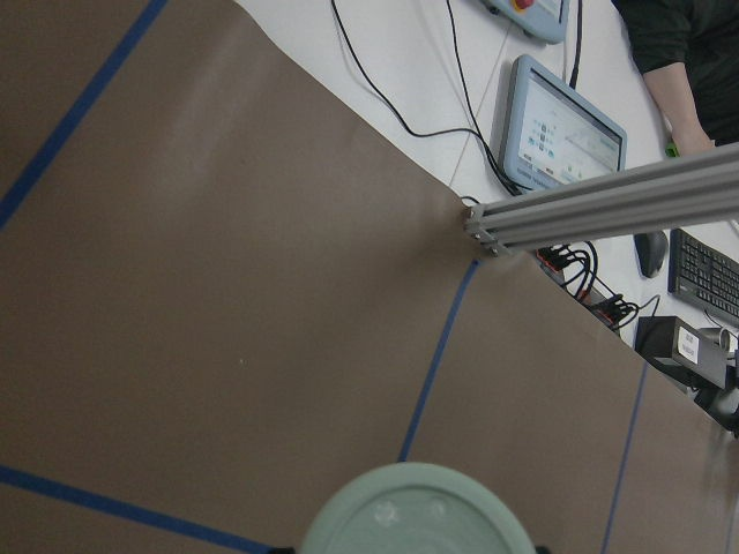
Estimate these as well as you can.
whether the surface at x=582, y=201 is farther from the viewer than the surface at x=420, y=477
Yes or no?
yes

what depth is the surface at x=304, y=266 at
48.5 centimetres

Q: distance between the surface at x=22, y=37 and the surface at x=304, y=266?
26.6 centimetres

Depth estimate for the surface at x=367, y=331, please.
52.1 centimetres

